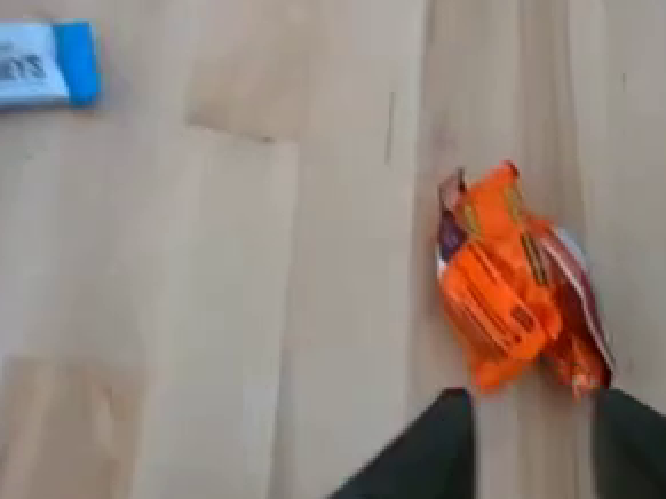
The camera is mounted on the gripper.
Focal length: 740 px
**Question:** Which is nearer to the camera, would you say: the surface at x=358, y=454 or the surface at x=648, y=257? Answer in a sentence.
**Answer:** Weighing the surface at x=358, y=454 against the surface at x=648, y=257 for camera distance, the nearer is the surface at x=358, y=454.

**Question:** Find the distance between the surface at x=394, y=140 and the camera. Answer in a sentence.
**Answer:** In camera coordinates, the surface at x=394, y=140 has a depth of 0.306 m.

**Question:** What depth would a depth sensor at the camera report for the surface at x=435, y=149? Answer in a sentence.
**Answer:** From the lens, the surface at x=435, y=149 is about 0.308 m away.

